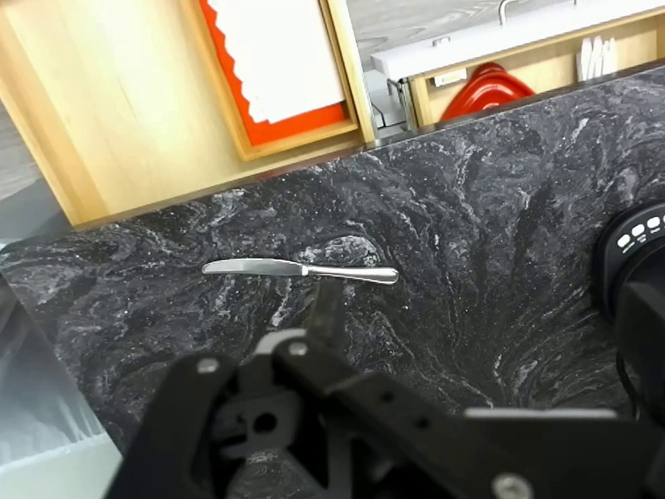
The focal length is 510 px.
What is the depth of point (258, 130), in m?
0.663
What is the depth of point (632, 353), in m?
0.151
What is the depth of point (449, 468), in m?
0.073
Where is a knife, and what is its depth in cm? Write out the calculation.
Position in the image: (240, 265)
Edge pixels: (206, 264), (398, 275)
Apparent size = sqrt((398 - 206)**2 + (275 - 264)**2) = 192 px
Actual size ~ 22.6 cm
Distance = focal length * actual size / apparent size = 510 * 22.6 / 192 = 60.0 cm
